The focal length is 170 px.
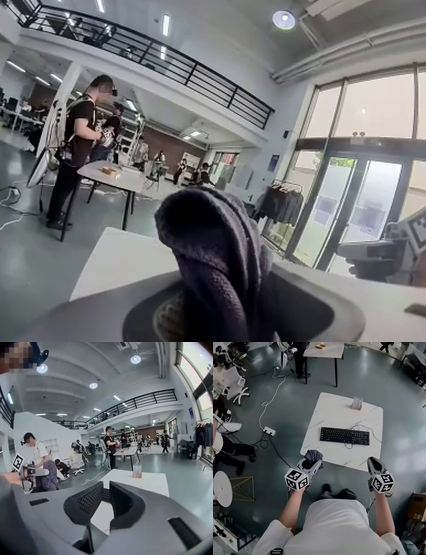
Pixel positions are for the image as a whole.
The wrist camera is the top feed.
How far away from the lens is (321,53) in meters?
3.039

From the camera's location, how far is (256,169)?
4.591 metres

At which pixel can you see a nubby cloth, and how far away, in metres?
(221, 269), 0.067 metres

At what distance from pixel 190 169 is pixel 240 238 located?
5.862 m

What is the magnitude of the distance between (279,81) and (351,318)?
223.61 inches

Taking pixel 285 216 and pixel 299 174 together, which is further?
pixel 299 174

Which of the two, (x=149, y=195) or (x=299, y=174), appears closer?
(x=299, y=174)

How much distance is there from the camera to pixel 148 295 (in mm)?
64

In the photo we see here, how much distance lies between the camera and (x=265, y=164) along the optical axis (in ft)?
14.187

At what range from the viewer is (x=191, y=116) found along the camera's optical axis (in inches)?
184.29

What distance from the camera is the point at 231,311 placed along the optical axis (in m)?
0.061

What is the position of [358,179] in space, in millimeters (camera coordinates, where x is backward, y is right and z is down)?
(-2207, 2475, 114)

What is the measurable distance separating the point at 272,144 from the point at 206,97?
6.882 feet

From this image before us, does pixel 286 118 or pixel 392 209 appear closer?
pixel 392 209

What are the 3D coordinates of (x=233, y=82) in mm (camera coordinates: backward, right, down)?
(-4252, 498, -2413)

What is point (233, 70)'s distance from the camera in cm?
421.9

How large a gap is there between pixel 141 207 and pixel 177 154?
3.085 m

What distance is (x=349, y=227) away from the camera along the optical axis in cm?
206.7
